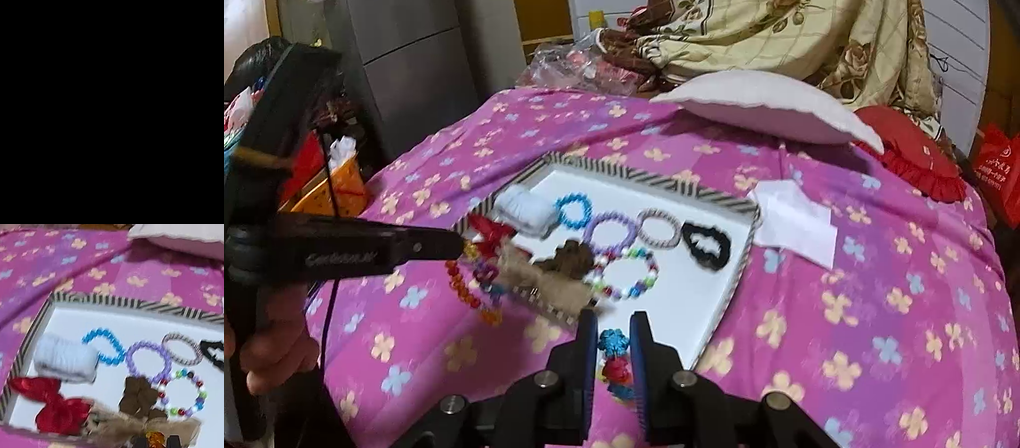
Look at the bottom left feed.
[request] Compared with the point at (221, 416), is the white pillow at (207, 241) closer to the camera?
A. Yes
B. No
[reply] B
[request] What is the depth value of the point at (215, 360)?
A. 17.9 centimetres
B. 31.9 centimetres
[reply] B
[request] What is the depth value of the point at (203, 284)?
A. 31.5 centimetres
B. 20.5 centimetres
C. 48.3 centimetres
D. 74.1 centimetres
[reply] C
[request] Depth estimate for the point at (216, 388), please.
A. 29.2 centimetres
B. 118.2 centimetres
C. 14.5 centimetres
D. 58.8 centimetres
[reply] A
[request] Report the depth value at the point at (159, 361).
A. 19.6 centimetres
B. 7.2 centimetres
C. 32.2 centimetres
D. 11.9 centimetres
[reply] C
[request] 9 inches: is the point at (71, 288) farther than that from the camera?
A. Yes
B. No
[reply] A
